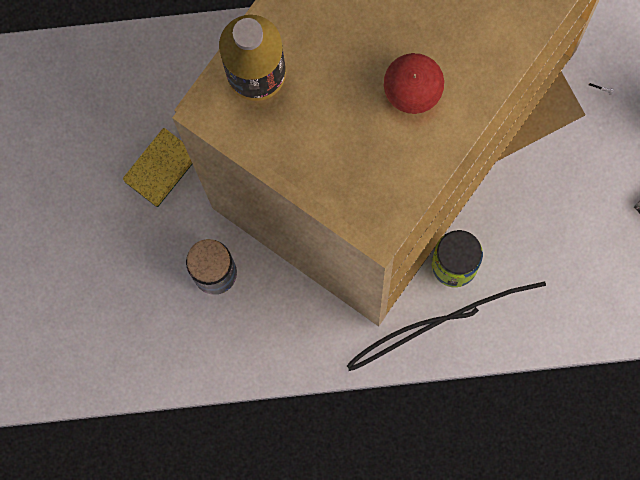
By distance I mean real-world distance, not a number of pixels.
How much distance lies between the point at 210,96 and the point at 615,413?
1.43 m

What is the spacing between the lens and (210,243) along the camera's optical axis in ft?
8.61

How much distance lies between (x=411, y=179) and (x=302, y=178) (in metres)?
0.12

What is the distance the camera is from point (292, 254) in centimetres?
262.4

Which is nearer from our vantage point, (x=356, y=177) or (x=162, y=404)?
(x=356, y=177)

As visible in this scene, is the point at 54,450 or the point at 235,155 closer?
the point at 235,155

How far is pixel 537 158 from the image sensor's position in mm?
2772

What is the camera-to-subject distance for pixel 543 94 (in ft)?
9.08

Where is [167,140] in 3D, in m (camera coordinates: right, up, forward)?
(-0.211, 0.138, 2.758)

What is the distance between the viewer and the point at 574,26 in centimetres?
257.6

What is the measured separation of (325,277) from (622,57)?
546 millimetres

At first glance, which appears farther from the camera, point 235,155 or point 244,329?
point 244,329

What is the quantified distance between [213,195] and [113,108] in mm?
273

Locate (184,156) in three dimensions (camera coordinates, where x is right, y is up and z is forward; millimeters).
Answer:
(-188, 116, 2754)

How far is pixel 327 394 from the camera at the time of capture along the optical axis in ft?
11.12

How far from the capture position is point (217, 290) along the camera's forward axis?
8.875 ft

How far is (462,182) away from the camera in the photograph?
8.362 feet
